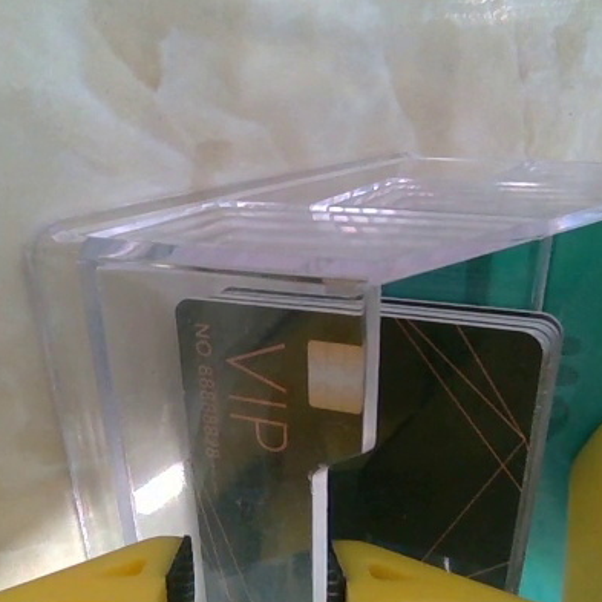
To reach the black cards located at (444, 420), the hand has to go right.
